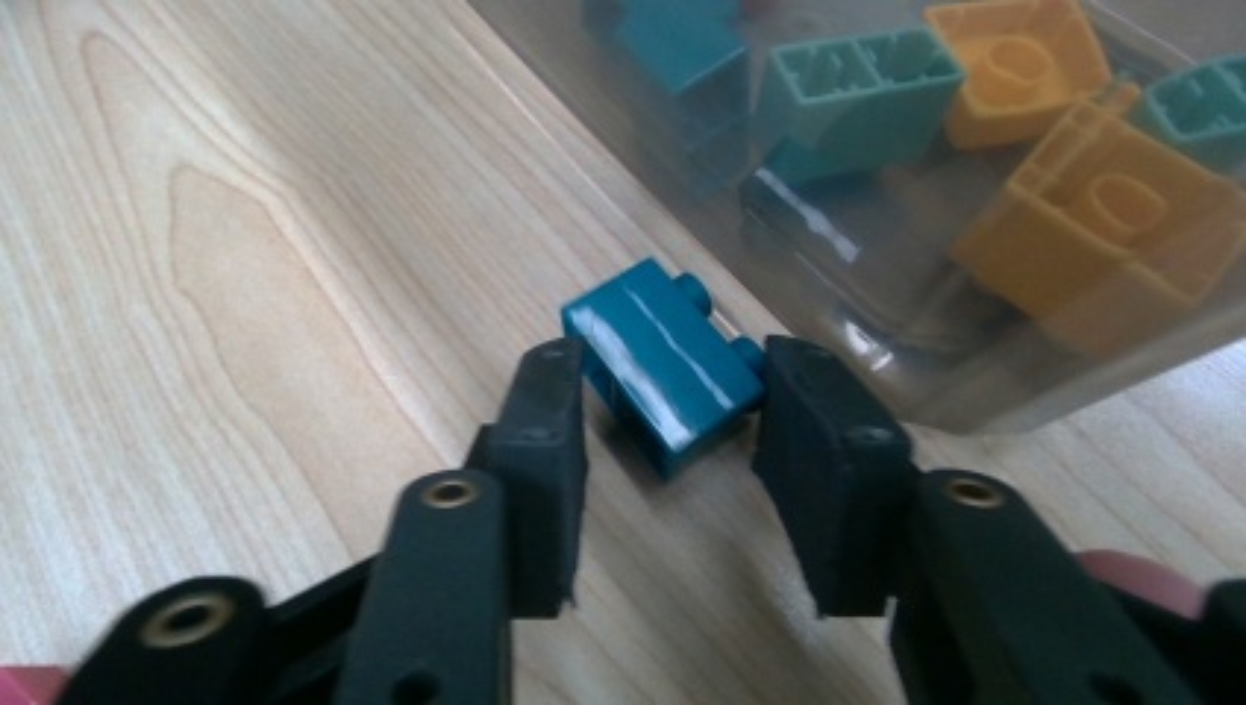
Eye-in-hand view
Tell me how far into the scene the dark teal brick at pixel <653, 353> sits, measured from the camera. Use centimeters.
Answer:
About 9.2 centimeters from the camera.
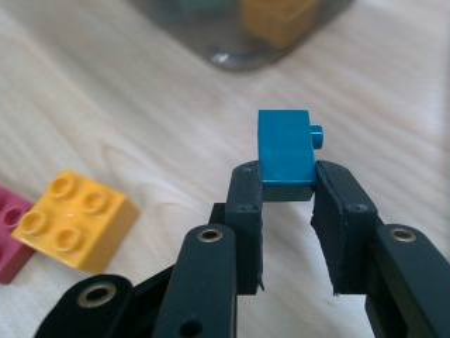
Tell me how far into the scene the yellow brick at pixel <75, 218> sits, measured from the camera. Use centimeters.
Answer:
About 11.8 centimeters from the camera.
